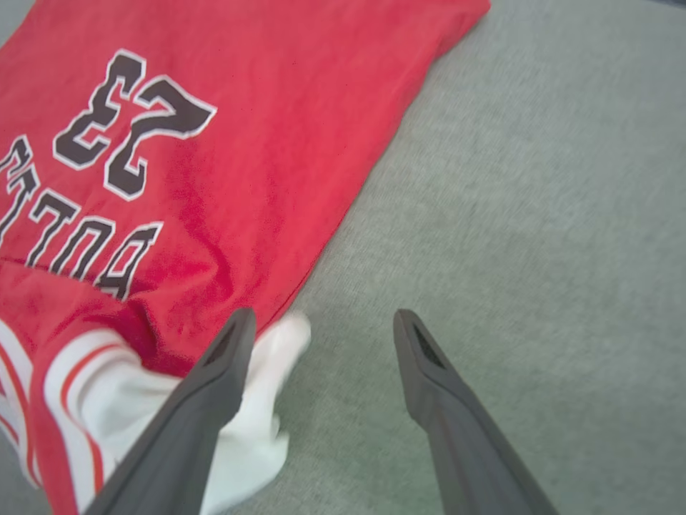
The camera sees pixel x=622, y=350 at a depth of 16.1 cm.
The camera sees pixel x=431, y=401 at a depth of 8.2 cm.
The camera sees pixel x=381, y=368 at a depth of 16.1 cm.
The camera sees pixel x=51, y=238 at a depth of 18.8 cm.
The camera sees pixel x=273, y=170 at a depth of 19.1 cm.
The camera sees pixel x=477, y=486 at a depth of 6.4 cm.
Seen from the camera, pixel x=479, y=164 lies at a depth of 19.4 cm.
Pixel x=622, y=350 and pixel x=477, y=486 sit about 14.0 cm from each other.
